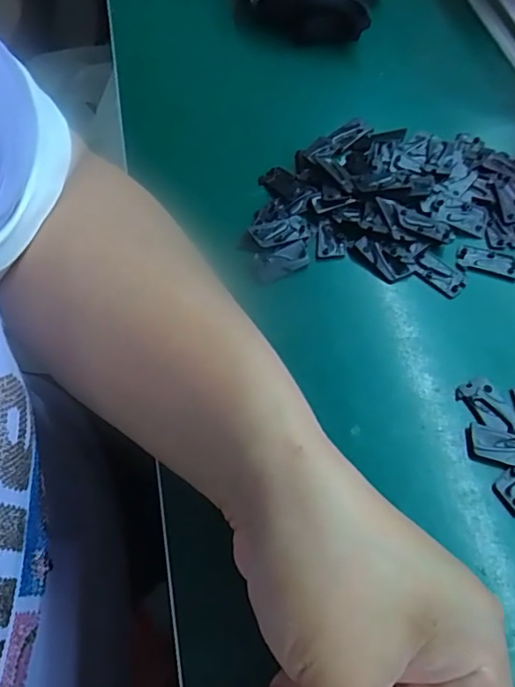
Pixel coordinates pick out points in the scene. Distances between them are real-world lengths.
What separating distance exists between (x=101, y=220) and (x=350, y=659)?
20.3 cm

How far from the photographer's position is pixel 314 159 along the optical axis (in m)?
0.363

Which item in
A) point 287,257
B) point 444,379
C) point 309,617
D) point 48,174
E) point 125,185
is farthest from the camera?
point 444,379

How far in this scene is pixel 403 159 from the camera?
358 mm

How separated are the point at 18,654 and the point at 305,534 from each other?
0.431 ft

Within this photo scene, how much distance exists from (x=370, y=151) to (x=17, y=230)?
0.232 metres

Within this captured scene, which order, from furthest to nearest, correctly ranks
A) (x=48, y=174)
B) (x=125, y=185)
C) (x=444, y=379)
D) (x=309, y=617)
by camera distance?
(x=444, y=379)
(x=125, y=185)
(x=48, y=174)
(x=309, y=617)

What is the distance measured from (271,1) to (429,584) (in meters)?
0.422

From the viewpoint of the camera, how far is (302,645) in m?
0.163

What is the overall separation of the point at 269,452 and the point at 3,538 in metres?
0.102

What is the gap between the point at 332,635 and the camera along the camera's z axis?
6.34 inches

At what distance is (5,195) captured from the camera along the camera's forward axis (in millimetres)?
227

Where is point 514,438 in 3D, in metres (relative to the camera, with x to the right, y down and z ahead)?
(0.124, 0.046, 0.271)

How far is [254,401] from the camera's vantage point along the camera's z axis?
0.633 ft

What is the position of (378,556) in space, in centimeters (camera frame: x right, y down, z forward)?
(3.7, 6.6, 17.1)

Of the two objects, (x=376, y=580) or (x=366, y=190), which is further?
(x=366, y=190)

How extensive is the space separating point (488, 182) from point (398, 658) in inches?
11.43

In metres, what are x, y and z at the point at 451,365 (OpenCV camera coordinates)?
(0.163, 0.019, 0.473)

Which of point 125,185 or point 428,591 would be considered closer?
point 428,591

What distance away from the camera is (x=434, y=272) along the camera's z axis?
329 millimetres

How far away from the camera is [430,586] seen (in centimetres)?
17.3

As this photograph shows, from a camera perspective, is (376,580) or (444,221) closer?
(376,580)

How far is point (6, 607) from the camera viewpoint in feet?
0.658
